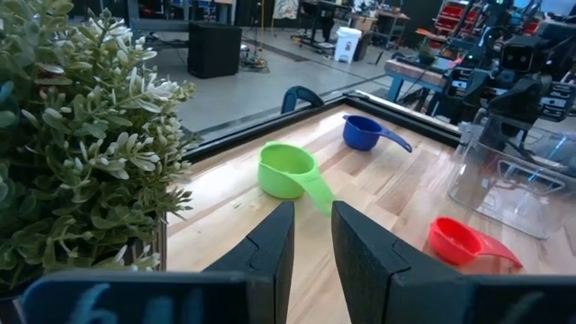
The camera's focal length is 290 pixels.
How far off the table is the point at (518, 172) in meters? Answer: approx. 0.089 m
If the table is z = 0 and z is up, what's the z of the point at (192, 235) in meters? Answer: approx. 0.000 m
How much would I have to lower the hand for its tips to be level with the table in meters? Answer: approx. 0.181 m
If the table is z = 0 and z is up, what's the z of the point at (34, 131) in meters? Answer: approx. 0.192 m
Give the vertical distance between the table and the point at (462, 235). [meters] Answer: approx. 0.021 m
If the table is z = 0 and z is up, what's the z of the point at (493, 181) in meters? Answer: approx. 0.061 m
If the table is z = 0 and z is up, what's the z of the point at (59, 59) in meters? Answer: approx. 0.212 m
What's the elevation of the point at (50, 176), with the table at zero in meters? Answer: approx. 0.178 m
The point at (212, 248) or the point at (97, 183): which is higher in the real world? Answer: the point at (97, 183)
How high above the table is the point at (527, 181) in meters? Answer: approx. 0.081 m
